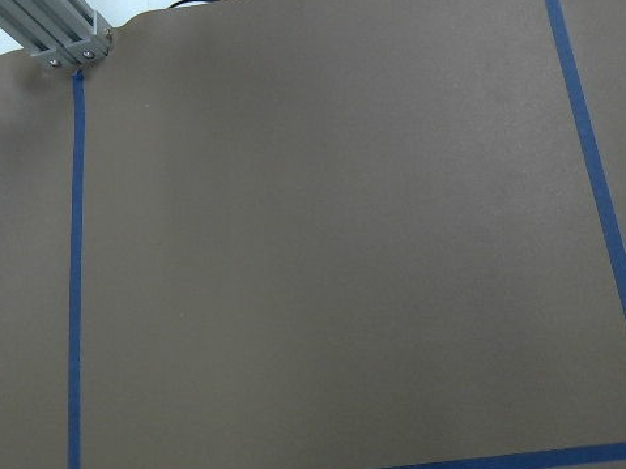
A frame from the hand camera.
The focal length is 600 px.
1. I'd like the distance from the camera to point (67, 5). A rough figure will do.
49 cm
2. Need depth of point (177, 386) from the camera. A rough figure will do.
44 cm
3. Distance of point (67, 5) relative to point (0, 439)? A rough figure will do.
34 cm
